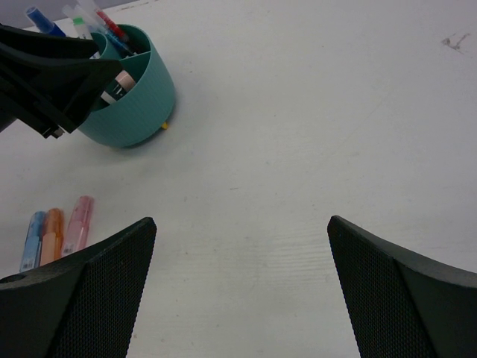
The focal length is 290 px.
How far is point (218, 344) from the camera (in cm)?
29.3
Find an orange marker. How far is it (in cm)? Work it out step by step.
Location: (52, 244)
Edge pixels: (43, 236), (62, 238)
Apparent span = sqrt((62 - 43)^2 + (238 - 236)^2) = 19 px
Actual span ≈ 2.4 cm
Distance from the camera = focal length * actual span / apparent span = 290 * 2.4 / 19 = 36.6 cm
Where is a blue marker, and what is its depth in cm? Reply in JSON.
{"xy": [48, 27], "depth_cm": 33.7}
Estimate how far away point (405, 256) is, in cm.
9.9
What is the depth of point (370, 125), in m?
0.357
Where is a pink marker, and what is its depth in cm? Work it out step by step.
Location: (78, 227)
Edge pixels: (68, 225), (88, 229)
Apparent span = sqrt((88 - 68)^2 + (229 - 225)^2) = 20 px
Actual span ≈ 2.6 cm
Distance from the camera = focal length * actual span / apparent span = 290 * 2.6 / 20 = 37.7 cm
